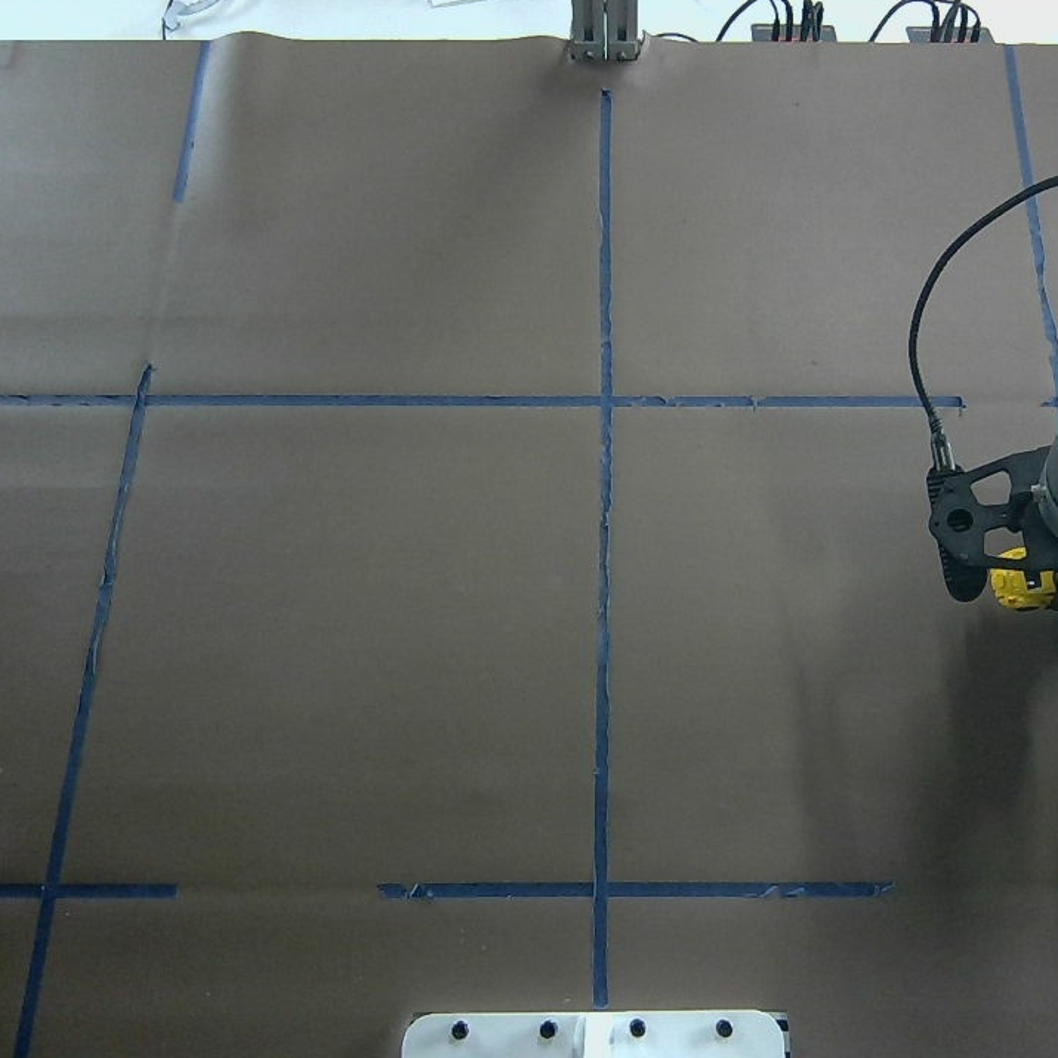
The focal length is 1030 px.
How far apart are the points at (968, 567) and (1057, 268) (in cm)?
44.9
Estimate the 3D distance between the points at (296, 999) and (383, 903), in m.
0.085
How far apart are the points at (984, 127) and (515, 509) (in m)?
0.595
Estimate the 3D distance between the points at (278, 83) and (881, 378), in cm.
65.2
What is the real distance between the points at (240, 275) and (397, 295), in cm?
14.4
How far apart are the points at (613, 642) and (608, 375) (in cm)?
23.9
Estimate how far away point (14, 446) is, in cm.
88.0
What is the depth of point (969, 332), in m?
0.929
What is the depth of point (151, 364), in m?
0.902
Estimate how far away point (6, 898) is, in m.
0.750
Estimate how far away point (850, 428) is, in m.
0.891
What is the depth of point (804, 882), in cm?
76.0
